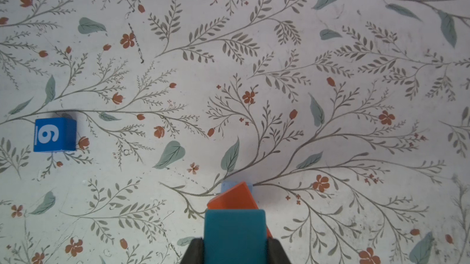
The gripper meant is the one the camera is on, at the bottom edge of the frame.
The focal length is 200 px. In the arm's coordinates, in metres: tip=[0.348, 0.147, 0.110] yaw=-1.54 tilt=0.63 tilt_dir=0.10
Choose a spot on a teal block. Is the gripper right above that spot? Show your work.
Teal block: at (235, 248)
Where the gripper would land: (233, 250)
Gap right in the picture: about 0.002 m
Gap up in the picture: about 0.004 m
Picture right, in the arm's axes = (cos(yaw), sin(yaw)) = (cos(-1.54), sin(-1.54)) = (0.031, -1.000)
Picture up, in the arm's axes = (-sin(yaw), cos(yaw)) = (1.000, 0.031)
Move = gap right * picture right + gap up * picture up = 0.002 * (0.031, -1.000) + 0.004 * (1.000, 0.031) = (0.004, -0.002) m
Goal = tip + move = (0.348, 0.147) + (0.004, -0.002) = (0.352, 0.145) m
Length of the move = sqrt(0.004^2 + (-0.002)^2) = 0.004 m
Lined up (within 0.02 m)? 0.004 < 0.02, so yes
